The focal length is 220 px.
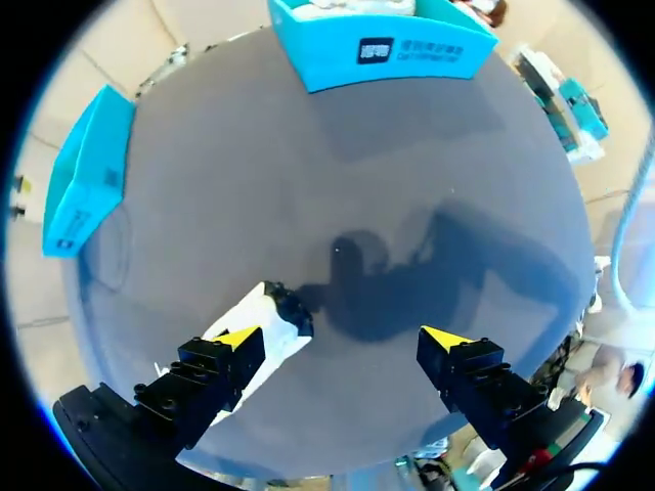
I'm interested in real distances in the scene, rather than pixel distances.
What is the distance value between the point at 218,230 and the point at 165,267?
118 mm

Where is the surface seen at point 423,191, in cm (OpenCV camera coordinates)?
(11.2, -8.2, 27.3)

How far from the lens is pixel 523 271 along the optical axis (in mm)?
277

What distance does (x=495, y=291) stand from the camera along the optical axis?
272 millimetres

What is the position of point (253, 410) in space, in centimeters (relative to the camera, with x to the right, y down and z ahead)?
(-13.6, 24.5, 24.5)

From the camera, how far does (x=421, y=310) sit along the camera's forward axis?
0.265 m

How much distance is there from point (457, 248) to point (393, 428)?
30.0cm

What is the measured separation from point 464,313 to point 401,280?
0.374ft

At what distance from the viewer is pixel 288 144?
0.266 metres

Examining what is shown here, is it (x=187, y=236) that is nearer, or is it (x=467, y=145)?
(x=187, y=236)

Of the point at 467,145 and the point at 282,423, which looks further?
the point at 467,145

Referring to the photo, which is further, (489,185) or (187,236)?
(489,185)

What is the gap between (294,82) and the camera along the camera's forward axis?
0.272m

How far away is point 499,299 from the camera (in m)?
0.272

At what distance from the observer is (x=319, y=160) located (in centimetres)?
26.7

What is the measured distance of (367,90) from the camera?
0.910ft

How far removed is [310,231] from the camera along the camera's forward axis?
0.262 m

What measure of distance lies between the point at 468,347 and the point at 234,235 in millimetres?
274

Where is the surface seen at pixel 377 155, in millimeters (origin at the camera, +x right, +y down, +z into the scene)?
(48, -131, 272)

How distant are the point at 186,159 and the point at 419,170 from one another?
14.20 inches

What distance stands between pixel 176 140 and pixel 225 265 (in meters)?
0.254
